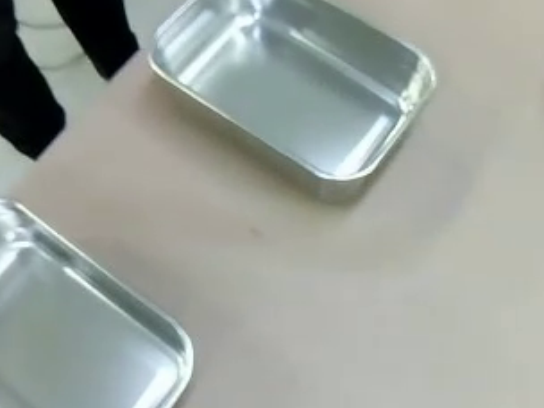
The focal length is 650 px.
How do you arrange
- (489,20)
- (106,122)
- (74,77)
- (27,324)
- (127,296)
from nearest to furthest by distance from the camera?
(127,296) → (27,324) → (106,122) → (489,20) → (74,77)

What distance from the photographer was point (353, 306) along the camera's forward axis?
1.425ft

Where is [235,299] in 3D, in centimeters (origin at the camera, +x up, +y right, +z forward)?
(-6.4, -2.5, 43.6)

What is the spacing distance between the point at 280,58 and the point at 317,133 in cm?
7.4

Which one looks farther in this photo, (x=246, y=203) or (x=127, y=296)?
(x=246, y=203)

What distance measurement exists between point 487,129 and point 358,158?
111 mm

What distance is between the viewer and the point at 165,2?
1.681 m

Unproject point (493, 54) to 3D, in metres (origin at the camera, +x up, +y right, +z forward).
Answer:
(0.131, 0.186, 0.524)

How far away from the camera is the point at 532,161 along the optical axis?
0.483 meters

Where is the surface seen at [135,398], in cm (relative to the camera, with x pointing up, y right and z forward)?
(-12.6, -9.1, 40.6)

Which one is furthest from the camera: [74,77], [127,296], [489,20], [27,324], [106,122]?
[74,77]

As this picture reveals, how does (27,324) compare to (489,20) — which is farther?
(489,20)

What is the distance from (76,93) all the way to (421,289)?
1342mm

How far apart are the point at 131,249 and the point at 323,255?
13.4 centimetres

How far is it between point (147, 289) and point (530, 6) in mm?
418

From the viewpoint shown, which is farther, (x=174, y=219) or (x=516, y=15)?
(x=516, y=15)

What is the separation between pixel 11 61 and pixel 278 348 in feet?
3.036

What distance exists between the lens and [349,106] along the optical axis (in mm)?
493

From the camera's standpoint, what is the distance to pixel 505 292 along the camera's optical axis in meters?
0.439

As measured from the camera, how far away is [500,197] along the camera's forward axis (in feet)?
1.541

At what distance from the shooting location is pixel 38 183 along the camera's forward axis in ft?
1.536

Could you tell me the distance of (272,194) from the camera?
18.38 inches

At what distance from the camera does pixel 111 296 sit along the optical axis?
42.3 cm
